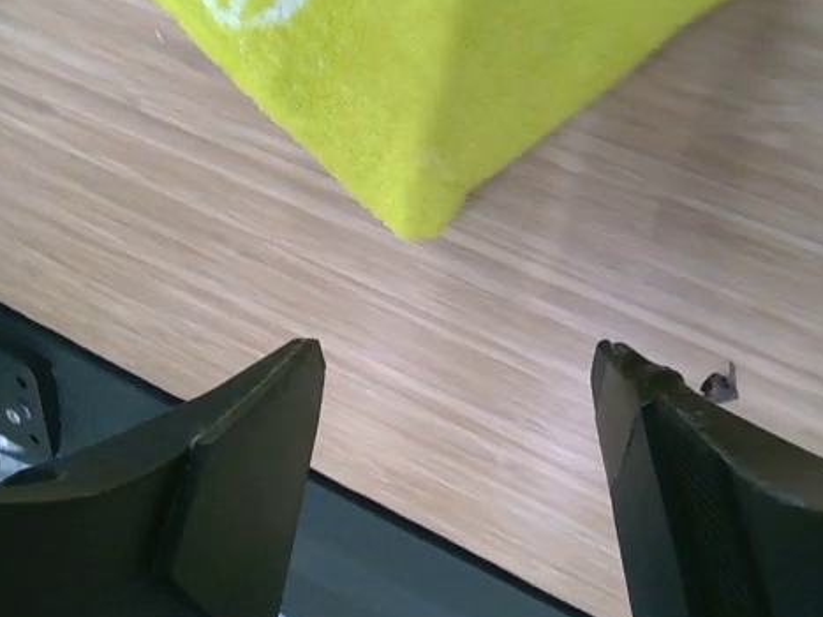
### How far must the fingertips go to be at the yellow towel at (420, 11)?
0.077 meters.

